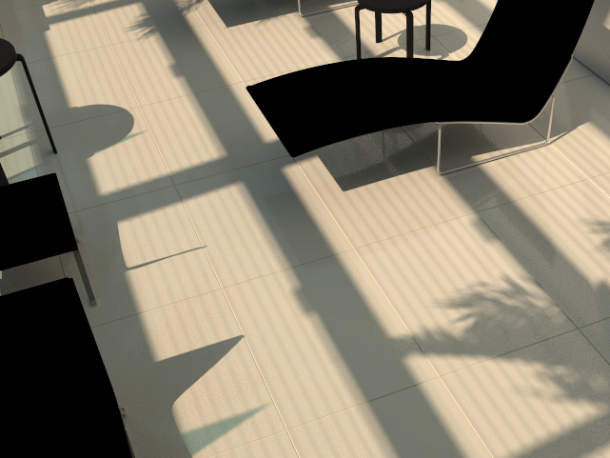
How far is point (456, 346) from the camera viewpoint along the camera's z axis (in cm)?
427

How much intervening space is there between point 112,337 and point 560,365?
2.39 meters

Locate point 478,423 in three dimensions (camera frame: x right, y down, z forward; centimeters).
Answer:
(83, 93, 386)

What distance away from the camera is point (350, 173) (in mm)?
5605

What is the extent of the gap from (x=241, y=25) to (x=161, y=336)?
378 centimetres

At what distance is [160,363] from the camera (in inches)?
172

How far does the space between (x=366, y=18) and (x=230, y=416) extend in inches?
175

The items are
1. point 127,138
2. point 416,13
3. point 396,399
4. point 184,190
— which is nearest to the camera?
point 396,399

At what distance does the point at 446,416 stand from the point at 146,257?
7.03 feet

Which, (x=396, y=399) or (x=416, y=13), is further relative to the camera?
(x=416, y=13)

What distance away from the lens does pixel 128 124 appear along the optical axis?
250 inches

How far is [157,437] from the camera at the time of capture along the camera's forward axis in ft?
13.0

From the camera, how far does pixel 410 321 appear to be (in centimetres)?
445

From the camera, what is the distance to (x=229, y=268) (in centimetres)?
494

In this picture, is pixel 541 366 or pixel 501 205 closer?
pixel 541 366

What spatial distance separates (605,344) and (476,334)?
0.67 metres

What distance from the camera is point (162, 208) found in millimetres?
5474

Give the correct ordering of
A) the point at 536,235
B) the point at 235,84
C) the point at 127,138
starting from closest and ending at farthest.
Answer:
the point at 536,235 < the point at 127,138 < the point at 235,84

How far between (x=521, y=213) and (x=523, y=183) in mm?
327

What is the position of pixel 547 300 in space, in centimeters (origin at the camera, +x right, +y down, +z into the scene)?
(133, 39, 448)

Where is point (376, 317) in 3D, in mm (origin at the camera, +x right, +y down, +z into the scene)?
(389, 482, 4497)

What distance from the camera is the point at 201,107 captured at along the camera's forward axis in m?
6.46
